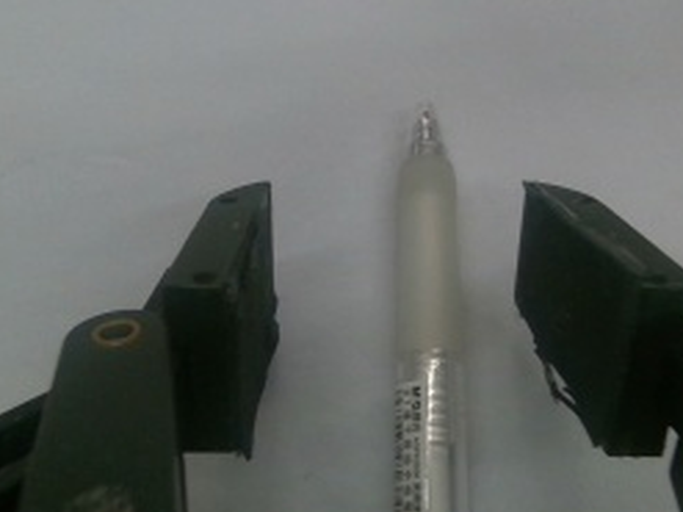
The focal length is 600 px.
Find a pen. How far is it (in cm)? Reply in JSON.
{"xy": [429, 347], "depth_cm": 10.1}
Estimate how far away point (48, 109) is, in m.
0.135
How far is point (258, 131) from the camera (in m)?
0.133
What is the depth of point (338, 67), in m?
0.142
